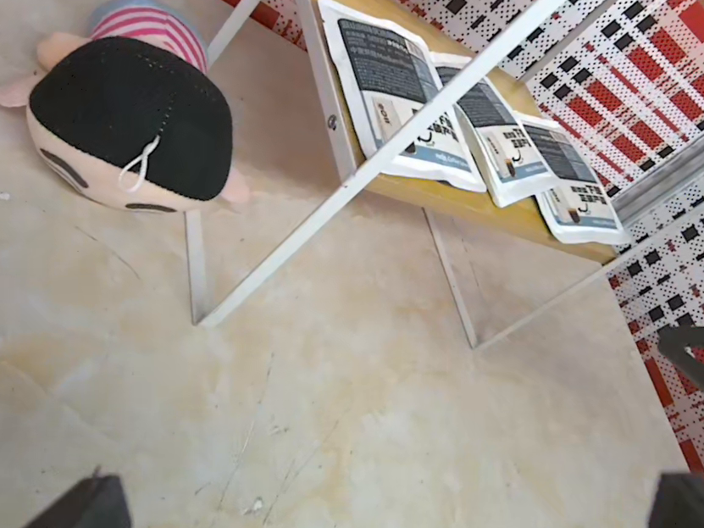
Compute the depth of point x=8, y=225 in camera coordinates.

33.4 centimetres

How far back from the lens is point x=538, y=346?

64.1 centimetres

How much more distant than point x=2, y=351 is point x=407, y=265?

25.7 centimetres

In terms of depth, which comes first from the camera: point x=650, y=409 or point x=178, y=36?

point x=178, y=36

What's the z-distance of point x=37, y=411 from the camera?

30.2 centimetres

